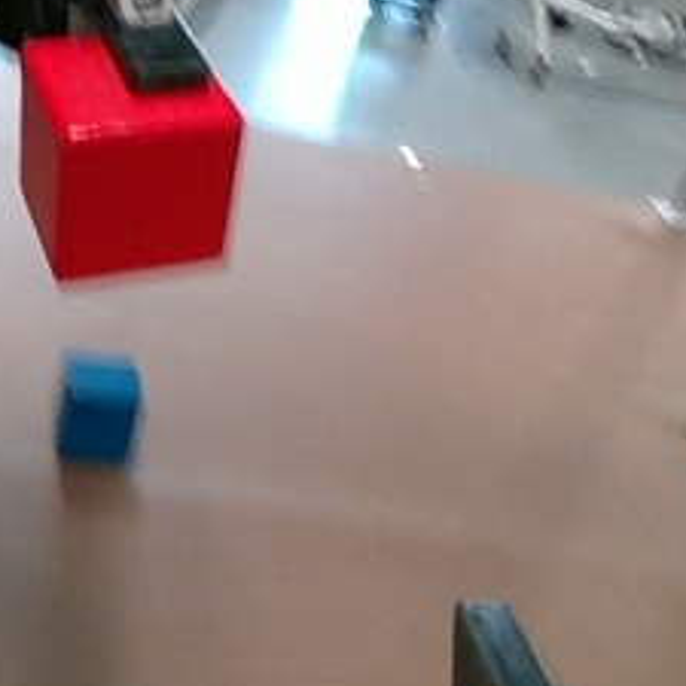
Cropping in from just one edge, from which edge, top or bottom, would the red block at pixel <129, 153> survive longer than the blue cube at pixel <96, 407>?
Bottom
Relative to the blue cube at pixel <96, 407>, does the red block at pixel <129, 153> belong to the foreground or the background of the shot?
The foreground
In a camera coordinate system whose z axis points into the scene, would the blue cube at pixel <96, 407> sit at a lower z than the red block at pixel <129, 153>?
No
